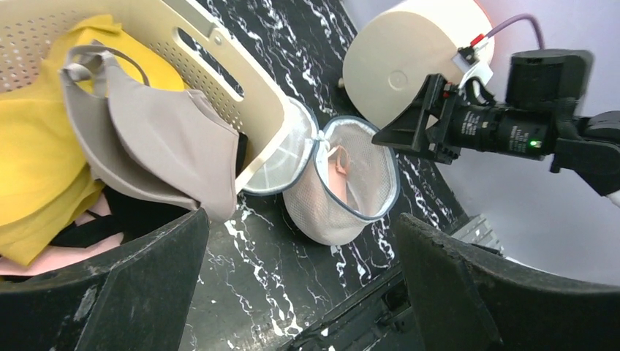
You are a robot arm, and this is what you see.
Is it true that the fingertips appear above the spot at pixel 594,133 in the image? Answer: No.
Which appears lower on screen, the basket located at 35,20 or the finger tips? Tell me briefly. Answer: In the photo, the finger tips appear lower than the basket located at 35,20.
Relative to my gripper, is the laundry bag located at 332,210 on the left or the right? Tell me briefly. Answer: That's right.
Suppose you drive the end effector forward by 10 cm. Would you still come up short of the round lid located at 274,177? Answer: yes
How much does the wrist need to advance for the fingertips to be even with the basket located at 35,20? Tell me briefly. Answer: I'd say 22.8 cm.
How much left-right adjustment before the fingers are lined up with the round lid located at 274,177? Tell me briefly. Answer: Maybe 4.2 cm to the left.
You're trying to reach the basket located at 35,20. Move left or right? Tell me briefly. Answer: Left!
